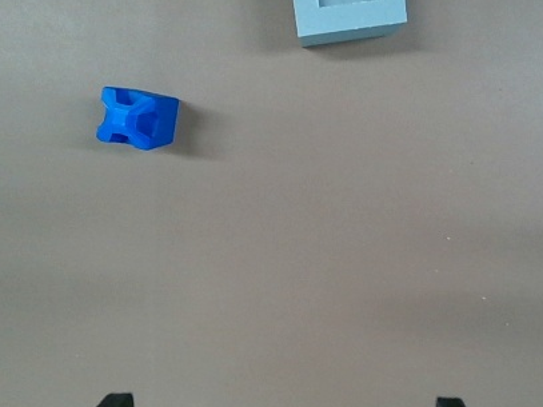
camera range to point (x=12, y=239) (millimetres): 555
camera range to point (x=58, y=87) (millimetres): 524
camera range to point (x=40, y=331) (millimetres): 571
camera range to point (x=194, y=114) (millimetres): 519
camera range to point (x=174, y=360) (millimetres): 565
